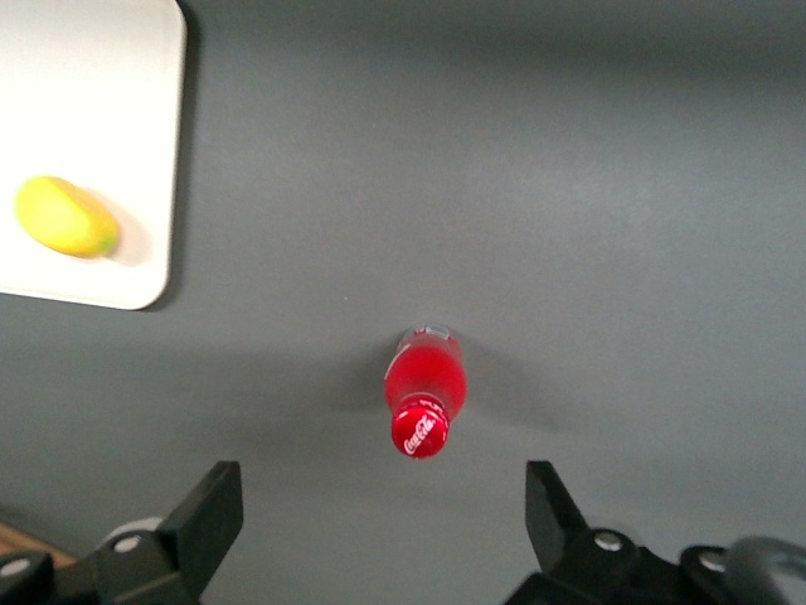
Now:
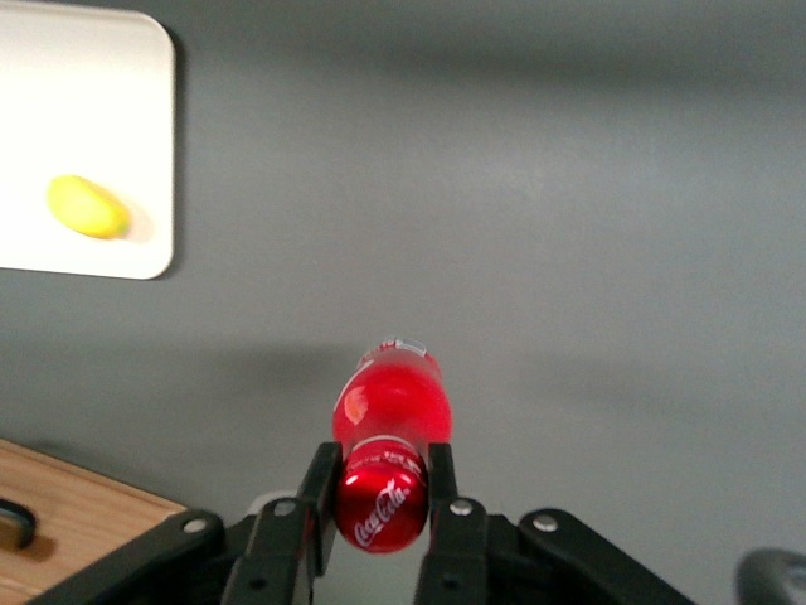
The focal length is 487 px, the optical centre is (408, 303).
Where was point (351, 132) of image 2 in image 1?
[401, 135]
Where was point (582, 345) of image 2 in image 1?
[694, 425]
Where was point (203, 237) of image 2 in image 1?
[207, 261]
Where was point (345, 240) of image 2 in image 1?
[386, 271]
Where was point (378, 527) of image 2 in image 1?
moved
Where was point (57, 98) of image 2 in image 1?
[43, 85]
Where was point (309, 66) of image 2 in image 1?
[352, 50]
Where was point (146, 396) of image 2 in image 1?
[124, 457]
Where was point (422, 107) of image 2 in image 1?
[494, 105]
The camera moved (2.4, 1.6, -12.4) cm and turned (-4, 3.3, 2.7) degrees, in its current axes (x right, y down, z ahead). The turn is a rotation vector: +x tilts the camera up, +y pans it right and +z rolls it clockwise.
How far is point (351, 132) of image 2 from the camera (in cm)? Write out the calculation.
Match in image 1: (401, 135)
Lens distortion: small
With the camera's turn undone = (401, 135) rotated by (4, -3.3, -2.7) degrees = (363, 97)
Disparity in y = 97 − 132 = -35 px
Pixels from centre = 97 − 303 = -206 px
Depth = (focal length × move down − pixels from centre × move ahead) / disparity = (487 × 1.6 − (-206) × (-12.4)) / (-35) = (779.2 − 2554.4) / (-35) = -1775.2 / (-35) = 50.7 cm
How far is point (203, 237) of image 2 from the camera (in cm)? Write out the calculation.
Match in image 1: (207, 261)
Lens distortion: small
With the camera's turn undone = (207, 261) rotated by (4, -3.3, -2.7) degrees = (169, 235)
Disparity in x = 169 − 203 = -34 px
Pixels from centre = 169 − 408 = -239 px
Depth = (focal length × move right − pixels from centre × move ahead) / disparity = (487 × 2.4 − (-239) × (-12.4)) / (-34) = (1168.8 − 2963.6) / (-34) = -1794.8 / (-34) = 52.8 cm
